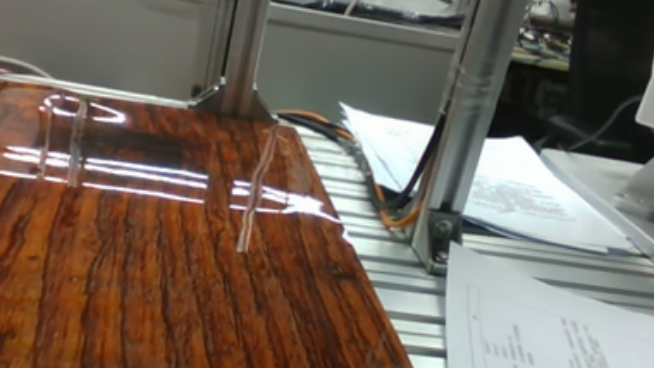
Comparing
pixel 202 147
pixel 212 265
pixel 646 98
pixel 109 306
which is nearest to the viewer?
pixel 109 306

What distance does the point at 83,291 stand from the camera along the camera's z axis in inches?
16.90

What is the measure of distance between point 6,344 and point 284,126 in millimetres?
491

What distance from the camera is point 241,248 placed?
0.527 metres

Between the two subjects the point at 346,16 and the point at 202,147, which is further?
the point at 346,16

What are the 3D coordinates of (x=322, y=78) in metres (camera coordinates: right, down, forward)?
(-0.013, -0.295, 2.186)

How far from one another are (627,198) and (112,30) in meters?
1.628

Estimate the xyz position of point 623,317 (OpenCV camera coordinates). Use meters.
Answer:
(0.210, 0.095, 0.564)

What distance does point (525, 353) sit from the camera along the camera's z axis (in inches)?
18.83

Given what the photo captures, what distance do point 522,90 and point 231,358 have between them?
8.495ft

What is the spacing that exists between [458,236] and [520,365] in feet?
0.455

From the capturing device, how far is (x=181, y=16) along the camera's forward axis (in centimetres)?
210.7

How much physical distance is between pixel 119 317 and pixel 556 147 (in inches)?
69.36

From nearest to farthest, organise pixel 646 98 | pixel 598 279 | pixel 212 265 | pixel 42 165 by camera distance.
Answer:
pixel 212 265 → pixel 42 165 → pixel 598 279 → pixel 646 98

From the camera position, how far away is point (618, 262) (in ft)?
2.196

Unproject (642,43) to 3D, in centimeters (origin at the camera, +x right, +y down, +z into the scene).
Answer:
(80.7, -35.8, 207.7)

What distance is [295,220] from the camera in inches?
23.36

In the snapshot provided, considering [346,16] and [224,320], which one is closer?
[224,320]

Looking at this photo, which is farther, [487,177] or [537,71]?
[537,71]

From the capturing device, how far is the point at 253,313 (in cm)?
44.9

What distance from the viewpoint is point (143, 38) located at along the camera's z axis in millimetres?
2116

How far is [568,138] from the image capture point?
6.411 ft

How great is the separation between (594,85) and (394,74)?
52.7cm
